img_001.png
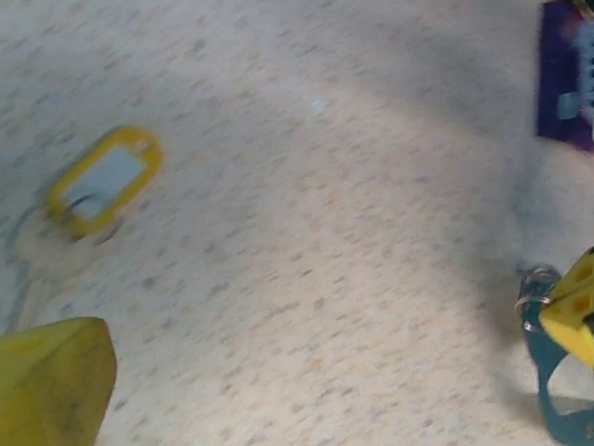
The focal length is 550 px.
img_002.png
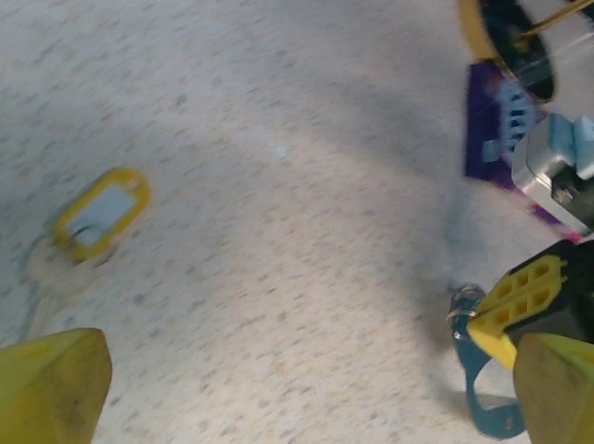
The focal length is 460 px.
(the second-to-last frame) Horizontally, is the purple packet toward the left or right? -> Right.
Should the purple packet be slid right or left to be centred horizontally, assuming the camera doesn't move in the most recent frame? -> Left.
